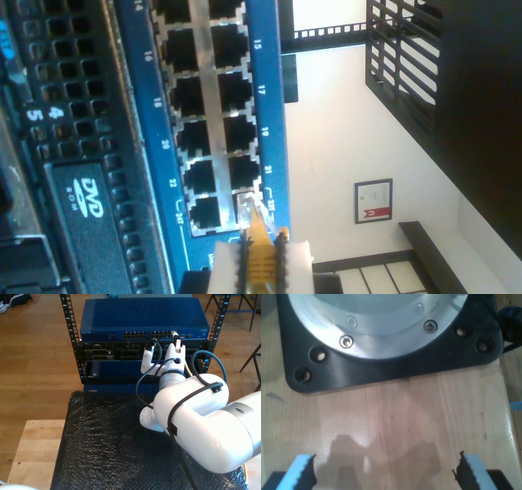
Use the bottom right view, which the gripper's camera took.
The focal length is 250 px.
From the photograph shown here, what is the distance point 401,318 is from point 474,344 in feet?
0.245

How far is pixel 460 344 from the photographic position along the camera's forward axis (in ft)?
0.548

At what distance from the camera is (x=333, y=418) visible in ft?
0.568

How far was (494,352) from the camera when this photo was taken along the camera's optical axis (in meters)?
0.165

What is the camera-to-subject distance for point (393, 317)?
0.359 ft

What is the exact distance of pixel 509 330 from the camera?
165 mm

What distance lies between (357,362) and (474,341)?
0.258ft

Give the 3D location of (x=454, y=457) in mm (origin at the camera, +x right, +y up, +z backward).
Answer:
(41, -43, -167)

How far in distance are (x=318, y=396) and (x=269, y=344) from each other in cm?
5.2

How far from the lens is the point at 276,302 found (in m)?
0.177

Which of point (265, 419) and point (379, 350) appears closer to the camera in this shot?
point (379, 350)

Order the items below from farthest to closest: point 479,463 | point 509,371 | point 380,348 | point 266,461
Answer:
point 509,371
point 266,461
point 380,348
point 479,463

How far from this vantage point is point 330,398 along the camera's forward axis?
17.4cm

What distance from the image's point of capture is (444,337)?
6.23 inches

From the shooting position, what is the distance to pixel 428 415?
169 mm

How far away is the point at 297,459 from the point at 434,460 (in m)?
0.089

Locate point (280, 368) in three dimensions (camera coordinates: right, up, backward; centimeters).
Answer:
(-7.9, 1.8, -17.8)

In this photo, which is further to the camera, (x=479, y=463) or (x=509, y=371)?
(x=509, y=371)

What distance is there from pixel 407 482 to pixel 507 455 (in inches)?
2.68

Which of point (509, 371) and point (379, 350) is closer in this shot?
point (379, 350)

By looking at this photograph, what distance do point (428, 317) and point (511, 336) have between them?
7.4 cm

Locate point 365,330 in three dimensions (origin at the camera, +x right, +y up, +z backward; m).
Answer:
(-0.013, 0.032, -0.126)

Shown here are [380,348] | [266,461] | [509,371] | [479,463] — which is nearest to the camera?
[479,463]
